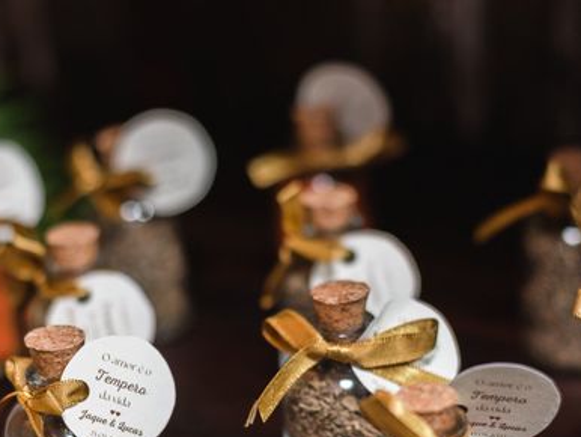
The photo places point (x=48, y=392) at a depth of 47.8 centimetres.
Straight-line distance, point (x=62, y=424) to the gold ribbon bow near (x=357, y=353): 7.9 centimetres.
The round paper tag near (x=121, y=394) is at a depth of 48.8 centimetres.
